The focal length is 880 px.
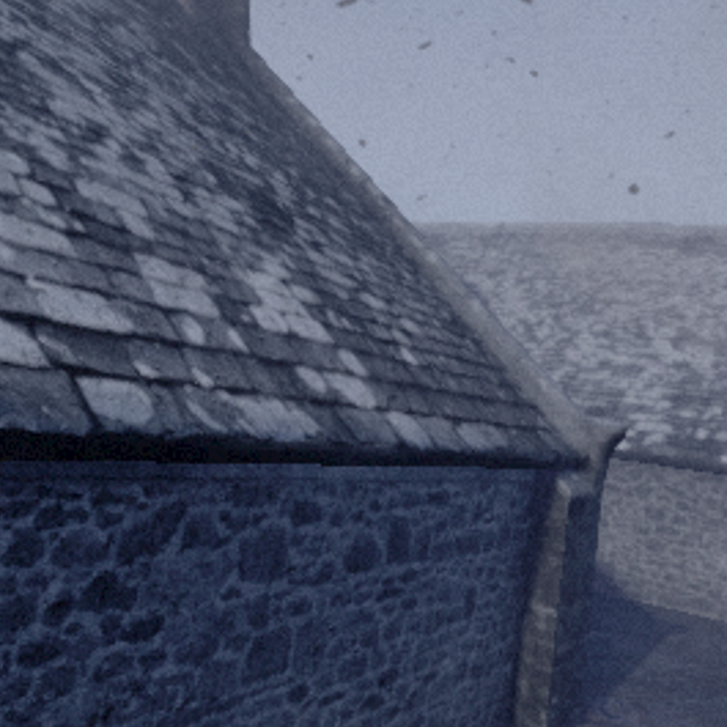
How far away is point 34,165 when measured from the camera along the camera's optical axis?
16.9ft

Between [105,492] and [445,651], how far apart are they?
14.9 ft

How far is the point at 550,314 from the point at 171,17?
1434 centimetres

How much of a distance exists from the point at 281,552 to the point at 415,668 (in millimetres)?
2416

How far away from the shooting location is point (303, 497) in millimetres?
5651

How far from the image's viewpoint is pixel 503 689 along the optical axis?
9161 millimetres

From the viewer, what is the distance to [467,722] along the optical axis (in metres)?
8.41

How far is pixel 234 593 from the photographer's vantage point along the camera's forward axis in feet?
16.8

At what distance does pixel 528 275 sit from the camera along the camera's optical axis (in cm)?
2487

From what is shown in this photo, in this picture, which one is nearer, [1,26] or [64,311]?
[64,311]

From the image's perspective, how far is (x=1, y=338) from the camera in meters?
3.73

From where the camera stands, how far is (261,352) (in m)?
5.75

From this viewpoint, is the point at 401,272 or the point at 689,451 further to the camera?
the point at 689,451

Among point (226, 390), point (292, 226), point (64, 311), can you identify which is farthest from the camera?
point (292, 226)

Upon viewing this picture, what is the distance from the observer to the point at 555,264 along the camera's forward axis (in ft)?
82.2

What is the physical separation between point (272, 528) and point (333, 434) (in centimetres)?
69

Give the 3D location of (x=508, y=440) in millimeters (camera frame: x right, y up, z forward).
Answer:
(1300, -686, 8501)

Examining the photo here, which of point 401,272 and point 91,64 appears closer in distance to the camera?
point 91,64

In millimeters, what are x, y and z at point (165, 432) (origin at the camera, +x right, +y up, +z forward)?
(-972, -319, 4170)

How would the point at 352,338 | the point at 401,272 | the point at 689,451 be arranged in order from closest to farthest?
the point at 352,338
the point at 401,272
the point at 689,451

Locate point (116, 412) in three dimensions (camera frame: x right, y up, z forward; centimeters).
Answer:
(-116, -22, 397)

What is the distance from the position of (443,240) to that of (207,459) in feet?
78.2

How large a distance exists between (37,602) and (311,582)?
7.55 ft
